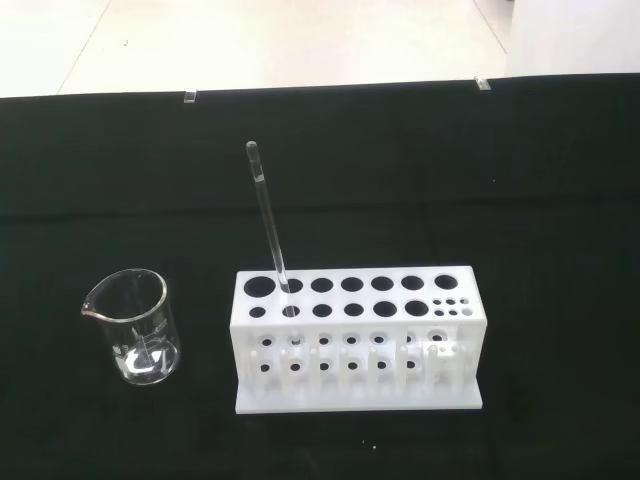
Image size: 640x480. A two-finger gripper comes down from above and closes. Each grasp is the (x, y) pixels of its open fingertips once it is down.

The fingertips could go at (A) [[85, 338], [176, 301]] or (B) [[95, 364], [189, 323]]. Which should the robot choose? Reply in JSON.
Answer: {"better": "A", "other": "slips"}

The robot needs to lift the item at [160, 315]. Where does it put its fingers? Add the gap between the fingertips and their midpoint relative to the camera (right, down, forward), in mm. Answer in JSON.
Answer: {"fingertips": [[81, 331], [178, 300]], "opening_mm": 90, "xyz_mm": [-181, 71, 579]}

